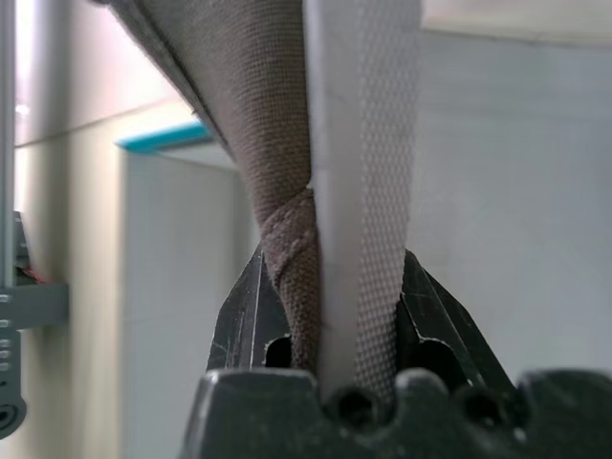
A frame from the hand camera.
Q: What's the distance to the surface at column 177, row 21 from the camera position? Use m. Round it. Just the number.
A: 0.09
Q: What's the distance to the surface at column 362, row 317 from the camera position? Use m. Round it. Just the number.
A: 0.06
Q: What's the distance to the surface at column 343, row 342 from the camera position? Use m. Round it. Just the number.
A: 0.06
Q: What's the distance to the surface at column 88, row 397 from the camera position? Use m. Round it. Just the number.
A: 0.30
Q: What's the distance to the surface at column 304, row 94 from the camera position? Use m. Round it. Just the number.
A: 0.06
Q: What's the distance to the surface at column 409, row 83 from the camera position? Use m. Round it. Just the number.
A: 0.06
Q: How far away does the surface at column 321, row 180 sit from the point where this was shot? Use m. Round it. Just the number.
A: 0.06
